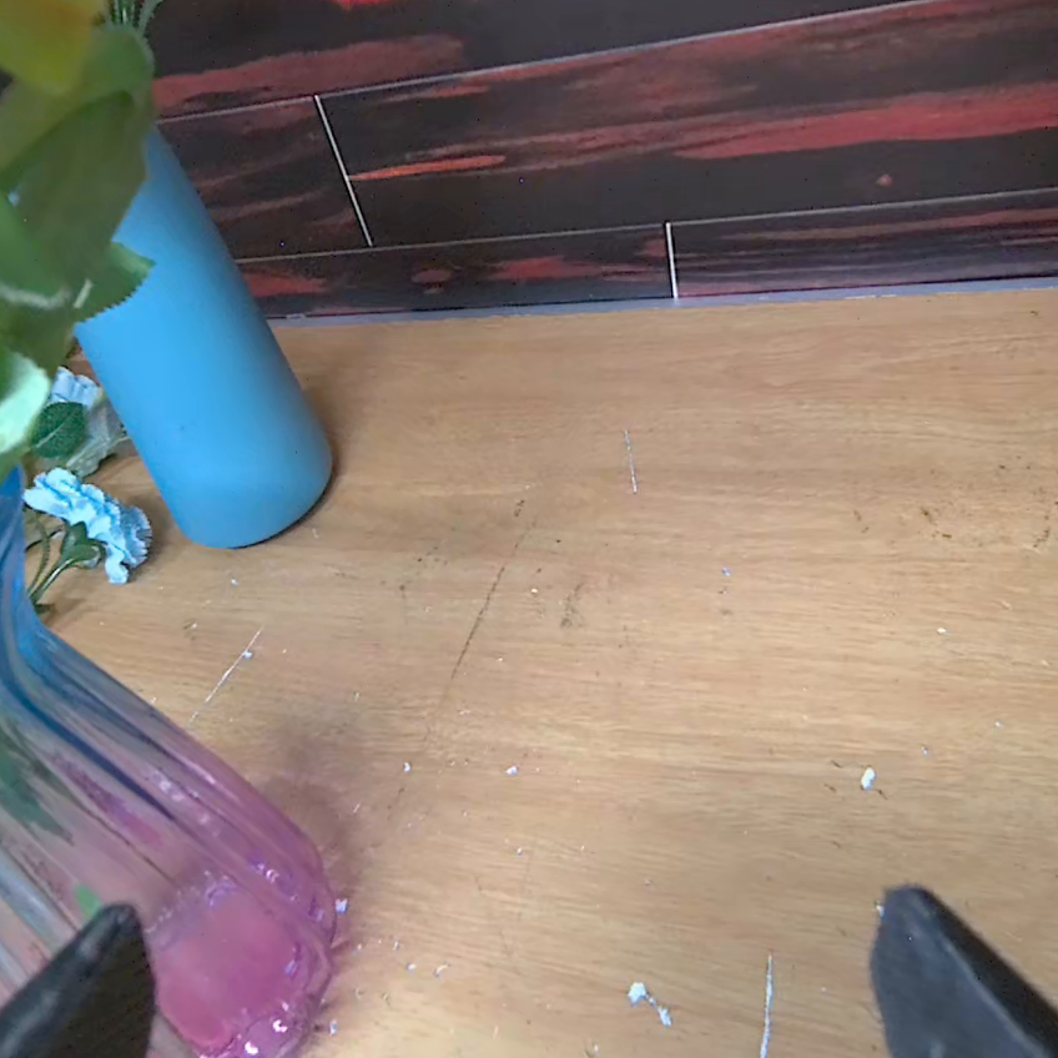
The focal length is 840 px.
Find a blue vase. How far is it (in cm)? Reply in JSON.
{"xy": [186, 358], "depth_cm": 42.7}
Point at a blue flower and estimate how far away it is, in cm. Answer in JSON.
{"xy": [61, 493], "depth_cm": 47.5}
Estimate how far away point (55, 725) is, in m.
0.196
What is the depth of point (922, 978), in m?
0.088
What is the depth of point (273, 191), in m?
0.635
